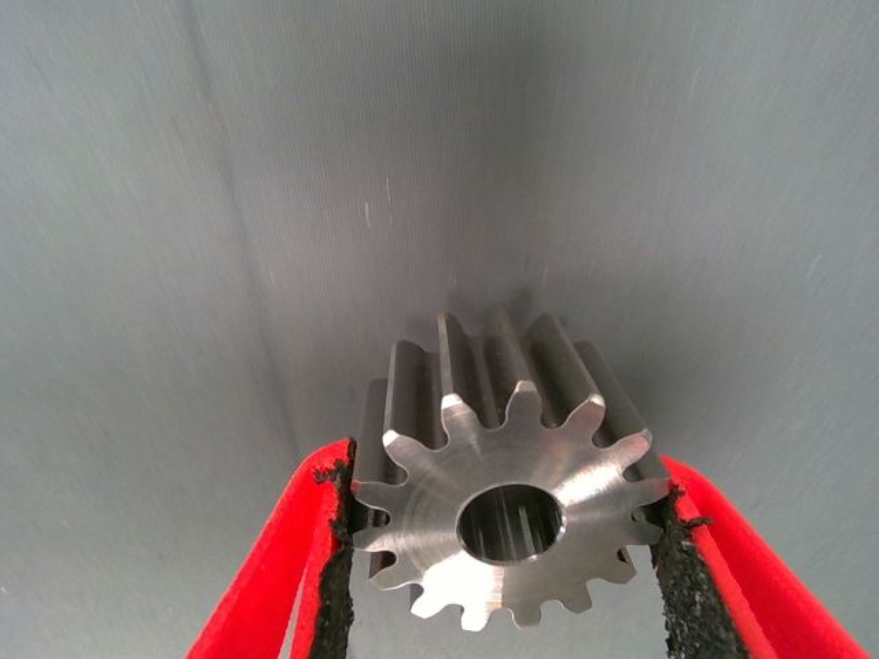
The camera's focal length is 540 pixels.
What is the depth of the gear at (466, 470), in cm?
7.9
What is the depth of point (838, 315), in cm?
13.5
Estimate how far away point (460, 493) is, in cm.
7.7
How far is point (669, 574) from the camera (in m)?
0.08
